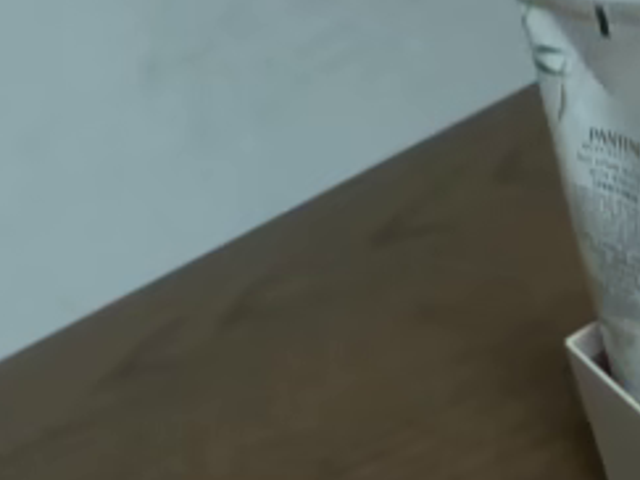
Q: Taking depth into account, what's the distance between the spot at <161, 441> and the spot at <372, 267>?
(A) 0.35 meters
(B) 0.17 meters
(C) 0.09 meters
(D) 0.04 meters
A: B
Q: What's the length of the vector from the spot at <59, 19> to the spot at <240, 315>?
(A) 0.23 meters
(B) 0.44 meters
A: A
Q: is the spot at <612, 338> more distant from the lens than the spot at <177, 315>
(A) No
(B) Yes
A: A
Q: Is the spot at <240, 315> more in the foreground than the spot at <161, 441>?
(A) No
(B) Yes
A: A
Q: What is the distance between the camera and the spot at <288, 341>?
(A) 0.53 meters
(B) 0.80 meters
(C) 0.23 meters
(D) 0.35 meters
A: A
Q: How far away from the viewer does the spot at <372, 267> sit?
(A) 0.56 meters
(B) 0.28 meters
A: A
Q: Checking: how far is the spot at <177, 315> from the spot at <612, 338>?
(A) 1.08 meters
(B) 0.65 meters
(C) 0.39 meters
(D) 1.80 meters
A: C
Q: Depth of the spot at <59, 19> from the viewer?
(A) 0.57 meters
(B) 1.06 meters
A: A
